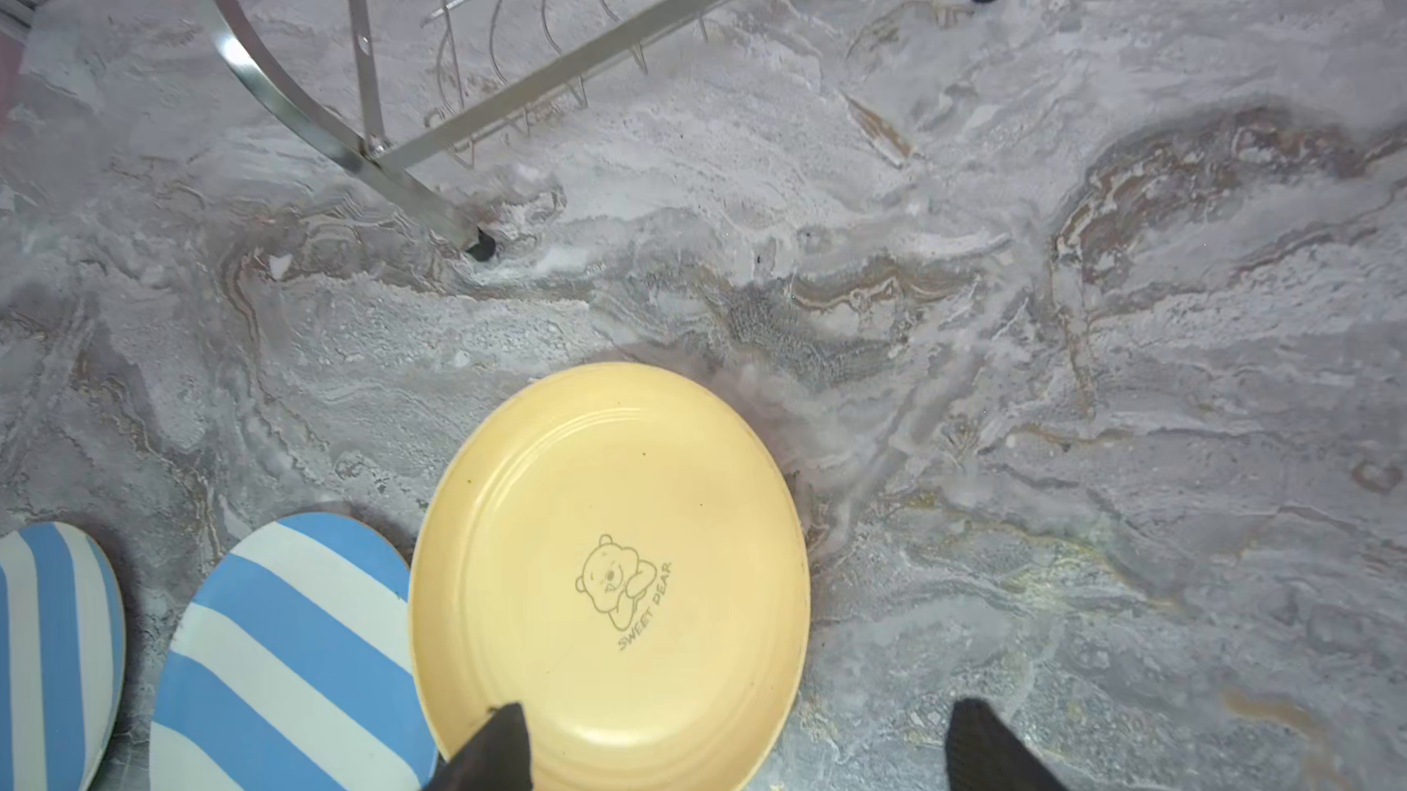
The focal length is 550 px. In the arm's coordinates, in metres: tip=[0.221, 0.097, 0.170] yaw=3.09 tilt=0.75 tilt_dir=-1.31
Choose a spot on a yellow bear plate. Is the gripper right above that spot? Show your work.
Yellow bear plate: at (611, 536)
Going straight down, the gripper lands at: (828, 629)
Offset right in the picture ~ -0.107 m
Offset up in the picture ~ 0.040 m
Picture right, in the arm's axes = (cos(yaw), sin(yaw)) = (cos(3.09), sin(3.09)) = (-0.999, 0.052)
Picture up, in the arm's axes = (-sin(yaw), cos(yaw)) = (-0.052, -0.999)
Move = offset right * picture right + offset up * picture up = -0.107 * (-0.999, 0.052) + 0.040 * (-0.052, -0.999) = (0.105, -0.046) m
Goal = tip + move = (0.221, 0.097) + (0.105, -0.046) = (0.326, 0.051) m
Length of the move = sqrt(0.105**2 + (-0.046)**2) = 0.115 m
Lined up (within 0.02 m)? 0.115 >= 0.02, so no
